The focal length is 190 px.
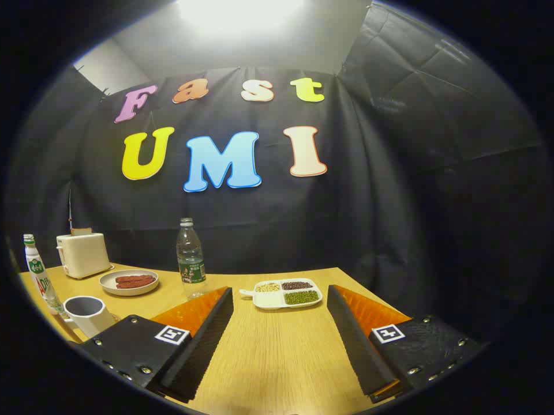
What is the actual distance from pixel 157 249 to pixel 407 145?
126.1 centimetres

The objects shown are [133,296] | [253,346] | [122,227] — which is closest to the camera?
[253,346]

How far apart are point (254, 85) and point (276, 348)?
1.281 meters

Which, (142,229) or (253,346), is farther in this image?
(142,229)

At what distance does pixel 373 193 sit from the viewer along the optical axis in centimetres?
79.5

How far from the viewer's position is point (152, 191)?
2.445 ft

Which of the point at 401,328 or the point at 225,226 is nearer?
the point at 401,328

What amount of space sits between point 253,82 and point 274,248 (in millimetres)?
1087

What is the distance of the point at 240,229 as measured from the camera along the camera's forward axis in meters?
0.776

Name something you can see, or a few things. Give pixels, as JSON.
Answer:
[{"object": "table", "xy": [278, 357]}, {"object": "cup", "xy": [88, 314]}]

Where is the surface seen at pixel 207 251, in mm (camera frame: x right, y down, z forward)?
(-297, 209, 748)

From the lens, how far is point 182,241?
15.26 inches

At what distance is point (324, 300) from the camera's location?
350 mm

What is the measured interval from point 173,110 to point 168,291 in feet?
3.316

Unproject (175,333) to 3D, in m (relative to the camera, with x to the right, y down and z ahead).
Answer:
(-0.049, 0.066, 0.059)

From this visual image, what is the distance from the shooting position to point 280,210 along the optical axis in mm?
806

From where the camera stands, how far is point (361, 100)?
86.6cm

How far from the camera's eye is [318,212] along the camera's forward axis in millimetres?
821
